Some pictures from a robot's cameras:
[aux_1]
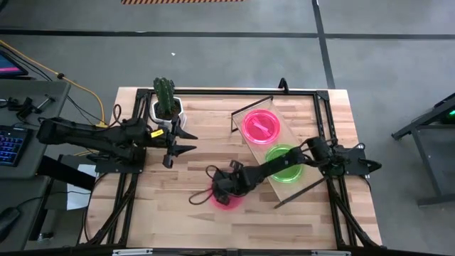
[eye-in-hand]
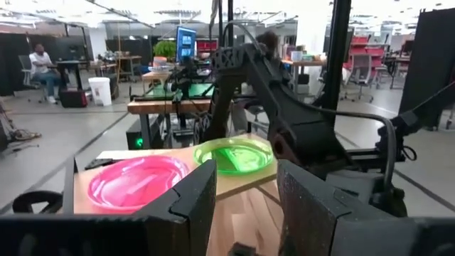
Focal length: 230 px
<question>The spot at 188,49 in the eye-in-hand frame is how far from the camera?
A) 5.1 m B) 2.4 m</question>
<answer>B</answer>
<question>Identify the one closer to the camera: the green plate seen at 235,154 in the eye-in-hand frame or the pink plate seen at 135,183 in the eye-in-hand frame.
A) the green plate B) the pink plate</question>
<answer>B</answer>
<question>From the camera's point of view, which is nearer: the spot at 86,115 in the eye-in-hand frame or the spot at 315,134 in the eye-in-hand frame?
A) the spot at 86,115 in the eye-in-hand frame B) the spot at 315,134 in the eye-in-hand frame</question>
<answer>B</answer>
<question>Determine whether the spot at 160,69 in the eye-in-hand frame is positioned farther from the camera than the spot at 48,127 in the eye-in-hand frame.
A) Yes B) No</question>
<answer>B</answer>
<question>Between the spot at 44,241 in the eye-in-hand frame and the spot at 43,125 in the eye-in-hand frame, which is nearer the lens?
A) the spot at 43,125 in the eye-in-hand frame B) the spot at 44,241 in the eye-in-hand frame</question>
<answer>B</answer>
